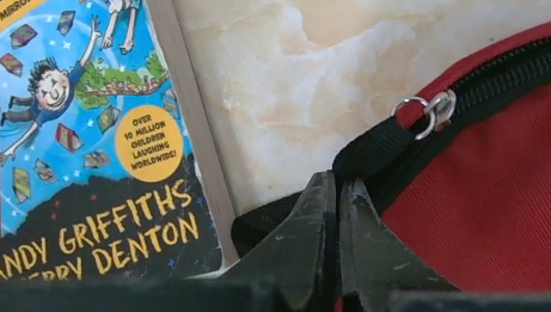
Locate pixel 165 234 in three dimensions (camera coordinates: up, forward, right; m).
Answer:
(-0.033, 0.228, -0.046)

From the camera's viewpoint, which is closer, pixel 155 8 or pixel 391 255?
pixel 391 255

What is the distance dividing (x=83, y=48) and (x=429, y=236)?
0.17 m

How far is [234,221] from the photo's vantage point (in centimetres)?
23.3

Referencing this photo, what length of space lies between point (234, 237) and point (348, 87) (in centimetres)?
8.1

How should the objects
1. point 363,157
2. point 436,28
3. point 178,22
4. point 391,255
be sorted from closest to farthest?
1. point 391,255
2. point 363,157
3. point 436,28
4. point 178,22

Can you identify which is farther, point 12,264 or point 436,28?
point 12,264

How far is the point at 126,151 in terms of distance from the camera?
0.755ft

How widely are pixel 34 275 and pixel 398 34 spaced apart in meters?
0.20

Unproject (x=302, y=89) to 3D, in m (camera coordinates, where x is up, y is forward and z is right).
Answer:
(0.030, 0.227, 0.013)

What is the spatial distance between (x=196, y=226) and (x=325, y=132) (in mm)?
67

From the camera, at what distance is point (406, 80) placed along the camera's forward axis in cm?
21.3

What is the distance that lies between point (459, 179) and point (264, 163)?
86mm

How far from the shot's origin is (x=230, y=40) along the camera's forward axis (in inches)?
9.23

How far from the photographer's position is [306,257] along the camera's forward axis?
0.09m

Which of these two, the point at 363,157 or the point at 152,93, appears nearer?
the point at 363,157

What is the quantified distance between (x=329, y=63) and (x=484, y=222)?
93 millimetres

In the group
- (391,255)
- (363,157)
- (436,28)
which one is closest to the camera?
(391,255)

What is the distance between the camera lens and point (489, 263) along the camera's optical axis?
0.652ft

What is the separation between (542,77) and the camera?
0.17m

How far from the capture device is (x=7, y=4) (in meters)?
0.24

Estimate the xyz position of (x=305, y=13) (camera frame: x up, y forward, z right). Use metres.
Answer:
(0.062, 0.223, 0.013)

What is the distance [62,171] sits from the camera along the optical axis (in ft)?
0.79
